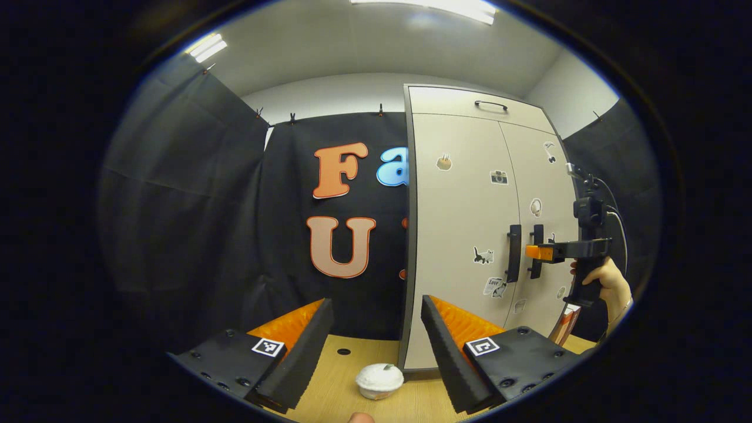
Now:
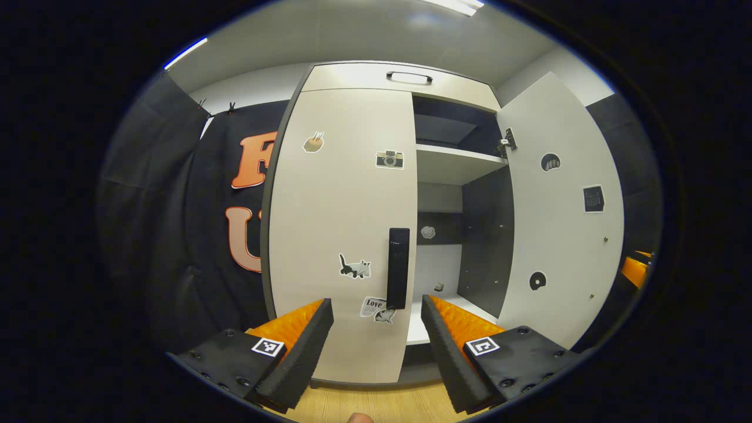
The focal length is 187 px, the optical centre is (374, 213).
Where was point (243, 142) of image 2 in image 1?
[317, 153]
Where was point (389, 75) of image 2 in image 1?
[477, 104]
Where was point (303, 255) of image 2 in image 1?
[448, 252]
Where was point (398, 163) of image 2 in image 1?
[504, 180]
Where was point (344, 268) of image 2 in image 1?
[477, 257]
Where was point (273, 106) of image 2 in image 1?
[339, 119]
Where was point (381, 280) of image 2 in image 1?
[499, 265]
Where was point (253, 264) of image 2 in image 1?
[339, 270]
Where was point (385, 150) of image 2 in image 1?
[495, 170]
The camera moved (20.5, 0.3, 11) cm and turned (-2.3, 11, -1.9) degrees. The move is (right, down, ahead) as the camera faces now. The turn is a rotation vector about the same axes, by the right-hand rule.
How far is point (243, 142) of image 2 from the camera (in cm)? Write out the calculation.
Same point in image 1: (317, 153)
Lens distortion: too large to triangulate
Depth ≈ 71.2 cm
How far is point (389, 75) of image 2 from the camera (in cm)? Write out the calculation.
Same point in image 1: (477, 104)
Lens distortion: too large to triangulate
Depth ≈ 35.2 cm
